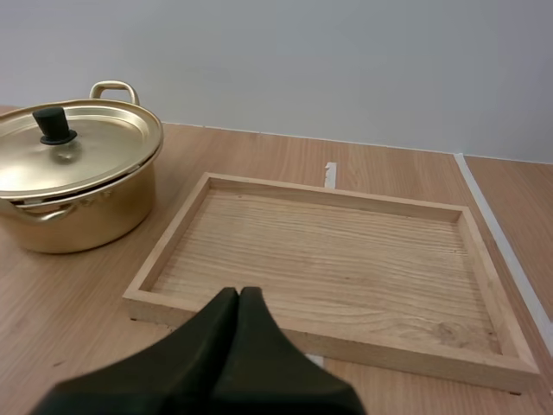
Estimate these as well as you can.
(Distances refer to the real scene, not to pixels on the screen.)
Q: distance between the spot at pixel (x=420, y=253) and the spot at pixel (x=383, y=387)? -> About 12.2 centimetres, straight-line.
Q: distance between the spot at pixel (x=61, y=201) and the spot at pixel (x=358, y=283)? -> About 22.3 centimetres, straight-line.
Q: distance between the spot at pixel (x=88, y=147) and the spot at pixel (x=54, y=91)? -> About 29.8 centimetres, straight-line.
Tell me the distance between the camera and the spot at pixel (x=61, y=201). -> 23.0 centimetres from the camera.
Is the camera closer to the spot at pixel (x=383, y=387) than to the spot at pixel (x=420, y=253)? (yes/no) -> Yes
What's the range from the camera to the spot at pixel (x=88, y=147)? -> The spot at pixel (x=88, y=147) sits about 27.6 centimetres away.
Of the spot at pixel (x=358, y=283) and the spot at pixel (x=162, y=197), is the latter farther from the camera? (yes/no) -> Yes
